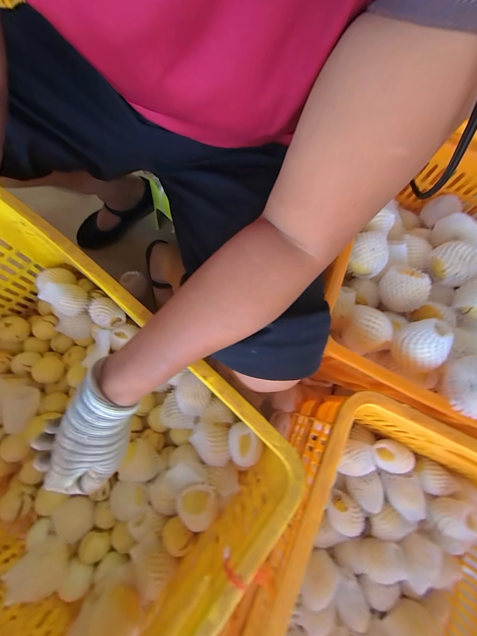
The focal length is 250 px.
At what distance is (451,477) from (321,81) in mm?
625

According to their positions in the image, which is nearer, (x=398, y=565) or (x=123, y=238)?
(x=398, y=565)

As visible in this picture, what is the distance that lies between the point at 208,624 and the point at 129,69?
1.541 ft

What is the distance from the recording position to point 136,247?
0.674m

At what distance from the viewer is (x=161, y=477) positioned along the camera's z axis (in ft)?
1.372

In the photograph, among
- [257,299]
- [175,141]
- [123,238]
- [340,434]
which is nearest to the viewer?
[257,299]

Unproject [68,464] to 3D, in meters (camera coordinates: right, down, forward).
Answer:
(-0.146, 0.126, 0.213)

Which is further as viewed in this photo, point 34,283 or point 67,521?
point 34,283

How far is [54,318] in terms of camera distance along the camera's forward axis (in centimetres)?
52.2

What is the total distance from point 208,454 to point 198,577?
0.462ft

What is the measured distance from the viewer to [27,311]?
1.806 ft

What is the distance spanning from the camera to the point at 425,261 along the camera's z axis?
40.1 cm

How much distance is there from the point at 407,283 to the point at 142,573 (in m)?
0.570

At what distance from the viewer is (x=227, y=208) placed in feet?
1.129

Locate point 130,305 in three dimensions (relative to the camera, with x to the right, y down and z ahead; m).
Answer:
(-0.132, -0.016, 0.303)

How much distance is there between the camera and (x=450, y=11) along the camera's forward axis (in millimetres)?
100

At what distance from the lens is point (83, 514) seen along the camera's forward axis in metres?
0.417

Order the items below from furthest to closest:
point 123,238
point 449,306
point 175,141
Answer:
point 123,238
point 449,306
point 175,141

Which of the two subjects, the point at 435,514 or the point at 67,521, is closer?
the point at 67,521

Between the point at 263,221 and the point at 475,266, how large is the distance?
1.187ft

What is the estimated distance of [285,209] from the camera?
0.202 meters

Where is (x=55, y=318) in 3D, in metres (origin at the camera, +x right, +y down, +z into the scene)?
(-0.385, 0.001, 0.523)

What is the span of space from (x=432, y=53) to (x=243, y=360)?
23.4 centimetres
